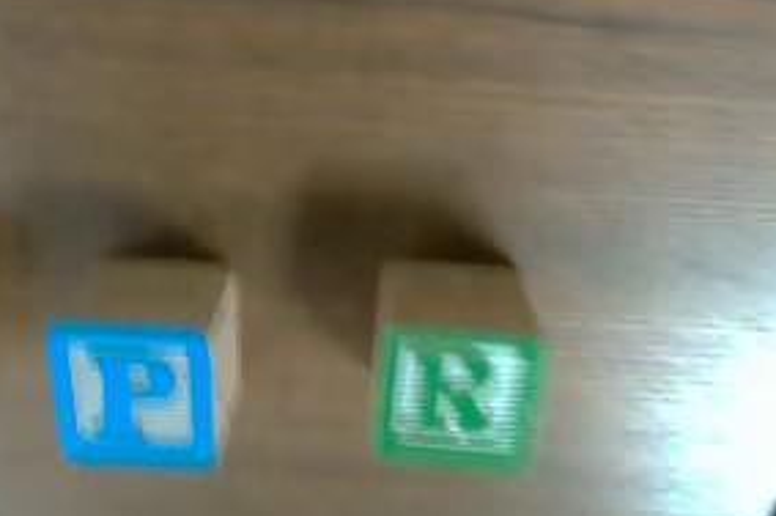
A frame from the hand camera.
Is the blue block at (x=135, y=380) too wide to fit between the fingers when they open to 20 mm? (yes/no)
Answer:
yes
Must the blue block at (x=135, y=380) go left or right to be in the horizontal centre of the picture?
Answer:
right
